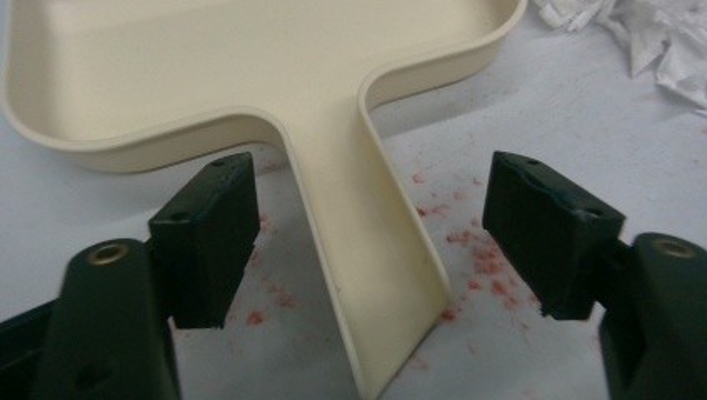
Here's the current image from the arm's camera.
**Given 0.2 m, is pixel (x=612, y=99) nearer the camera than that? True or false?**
True.

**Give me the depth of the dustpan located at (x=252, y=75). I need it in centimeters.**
13.6 cm.

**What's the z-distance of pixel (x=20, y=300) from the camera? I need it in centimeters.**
10.4 cm.

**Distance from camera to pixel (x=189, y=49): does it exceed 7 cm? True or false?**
True.

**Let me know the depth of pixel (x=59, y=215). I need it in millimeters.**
115 mm.

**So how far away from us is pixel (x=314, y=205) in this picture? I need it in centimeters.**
11.1 cm.

